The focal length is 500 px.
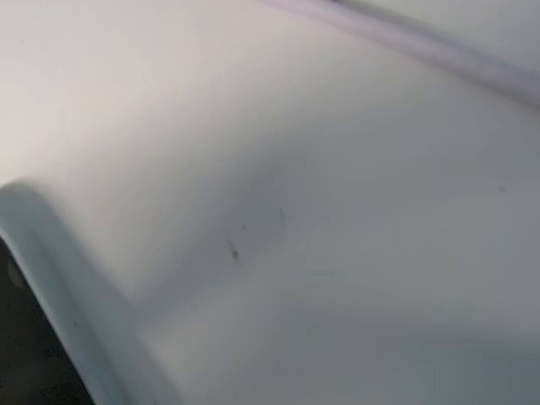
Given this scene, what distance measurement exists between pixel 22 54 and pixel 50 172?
2.9 cm

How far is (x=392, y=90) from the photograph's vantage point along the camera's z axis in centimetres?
10.8

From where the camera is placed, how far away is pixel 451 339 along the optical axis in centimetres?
10.2

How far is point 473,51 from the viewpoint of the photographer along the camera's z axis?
107 mm

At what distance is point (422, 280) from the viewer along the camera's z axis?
104mm

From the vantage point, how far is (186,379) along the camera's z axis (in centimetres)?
10.6

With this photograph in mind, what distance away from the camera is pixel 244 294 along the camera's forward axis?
10.7 cm

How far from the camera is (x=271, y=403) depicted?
0.104 metres

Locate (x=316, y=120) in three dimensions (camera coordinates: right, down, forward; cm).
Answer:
(0.8, -1.4, 10.9)

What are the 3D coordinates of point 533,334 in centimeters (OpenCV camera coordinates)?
(4.5, 2.3, 10.1)

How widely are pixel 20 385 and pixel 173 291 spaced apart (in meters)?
0.041

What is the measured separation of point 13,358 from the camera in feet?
0.334

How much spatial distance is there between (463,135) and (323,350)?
0.045 m

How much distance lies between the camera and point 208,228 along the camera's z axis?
0.360 ft

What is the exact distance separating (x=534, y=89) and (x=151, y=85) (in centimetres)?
7.1

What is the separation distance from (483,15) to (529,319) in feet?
0.167

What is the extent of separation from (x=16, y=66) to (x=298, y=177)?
0.075 meters

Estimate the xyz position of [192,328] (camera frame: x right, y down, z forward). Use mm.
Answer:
(-17, 26, 107)
